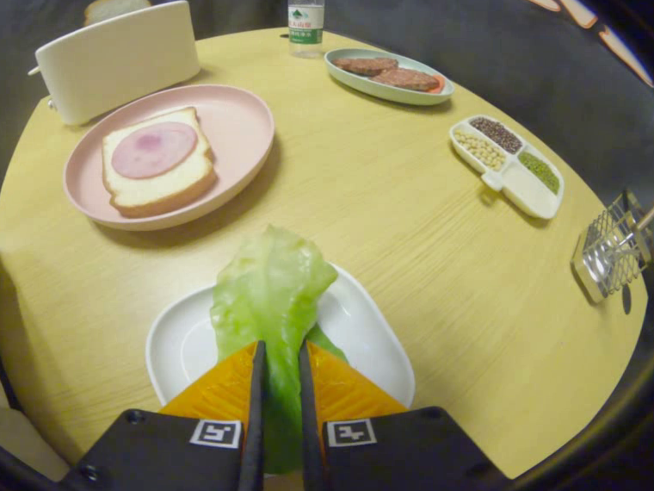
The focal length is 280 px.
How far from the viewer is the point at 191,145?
21.1cm

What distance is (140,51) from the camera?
8.34 inches

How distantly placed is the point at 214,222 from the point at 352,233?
109 mm

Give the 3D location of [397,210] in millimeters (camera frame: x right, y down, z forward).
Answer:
(62, -34, 237)

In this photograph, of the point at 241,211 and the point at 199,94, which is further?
the point at 199,94

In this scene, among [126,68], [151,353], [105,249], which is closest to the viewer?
[151,353]

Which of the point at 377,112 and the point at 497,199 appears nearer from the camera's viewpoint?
the point at 497,199

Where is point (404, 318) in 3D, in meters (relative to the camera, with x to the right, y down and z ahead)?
(0.056, 0.059, 0.191)

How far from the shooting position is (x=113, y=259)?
17.6cm

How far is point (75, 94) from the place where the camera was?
192 mm

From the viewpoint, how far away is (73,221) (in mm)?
184

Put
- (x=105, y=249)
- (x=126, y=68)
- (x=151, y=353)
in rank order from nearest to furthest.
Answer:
(x=151, y=353) < (x=105, y=249) < (x=126, y=68)

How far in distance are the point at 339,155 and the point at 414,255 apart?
0.435ft

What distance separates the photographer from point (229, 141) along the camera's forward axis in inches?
9.46

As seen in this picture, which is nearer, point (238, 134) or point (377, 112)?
point (238, 134)

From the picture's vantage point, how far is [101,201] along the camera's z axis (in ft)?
0.605

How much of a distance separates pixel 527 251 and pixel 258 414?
27.4 centimetres

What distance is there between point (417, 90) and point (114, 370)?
49.9 centimetres

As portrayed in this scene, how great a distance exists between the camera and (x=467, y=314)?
19.6 centimetres

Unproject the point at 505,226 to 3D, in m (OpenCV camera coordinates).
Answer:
(0.179, -0.019, 0.240)

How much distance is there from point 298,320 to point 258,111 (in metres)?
0.227

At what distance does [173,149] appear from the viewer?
0.206 m

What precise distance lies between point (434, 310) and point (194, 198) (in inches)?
8.26
